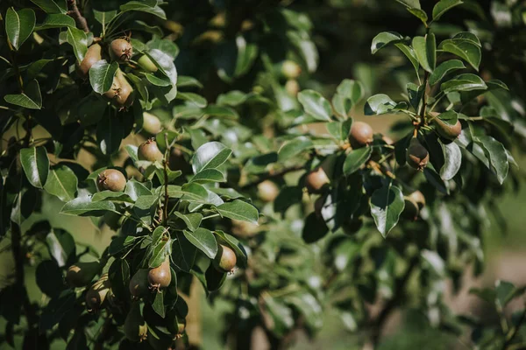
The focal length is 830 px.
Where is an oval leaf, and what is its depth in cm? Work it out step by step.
Pixel: (387, 207)
Edges: (383, 236), (390, 183)
Size in the image = √((390 - 383)² + (236 - 183)²) = 53 px
Actual size ≈ 6.1 cm
Distance from the camera = focal length × actual size / size in the image = 830 × 6.1 / 53 = 95.5 cm
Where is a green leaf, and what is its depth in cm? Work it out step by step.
Pixel: (87, 207)
Edges: (62, 207), (115, 207)
Size in the image = 115 - 62 = 53 px
Actual size ≈ 5.5 cm
Distance from the camera = focal length × actual size / size in the image = 830 × 5.5 / 53 = 86.1 cm
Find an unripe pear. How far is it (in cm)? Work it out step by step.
Pixel: (97, 294)
Edges: (88, 311), (106, 273)
Size in the image = √((106 - 88)² + (311 - 273)²) = 42 px
Actual size ≈ 4.6 cm
Distance from the camera = focal length × actual size / size in the image = 830 × 4.6 / 42 = 90.9 cm
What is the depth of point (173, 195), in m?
0.873
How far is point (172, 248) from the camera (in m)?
0.869
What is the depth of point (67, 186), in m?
0.967
